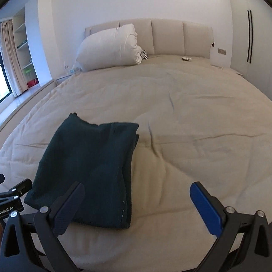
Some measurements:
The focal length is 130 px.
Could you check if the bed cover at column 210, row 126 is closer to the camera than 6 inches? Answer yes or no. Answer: No.
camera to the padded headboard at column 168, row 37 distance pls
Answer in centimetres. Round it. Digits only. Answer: 151
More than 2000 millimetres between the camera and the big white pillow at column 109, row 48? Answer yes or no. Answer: No.
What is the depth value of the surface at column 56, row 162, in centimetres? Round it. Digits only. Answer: 24
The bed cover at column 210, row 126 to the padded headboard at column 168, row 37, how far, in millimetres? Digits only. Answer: 1897
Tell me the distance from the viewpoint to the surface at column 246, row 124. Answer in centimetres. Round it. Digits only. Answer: 34
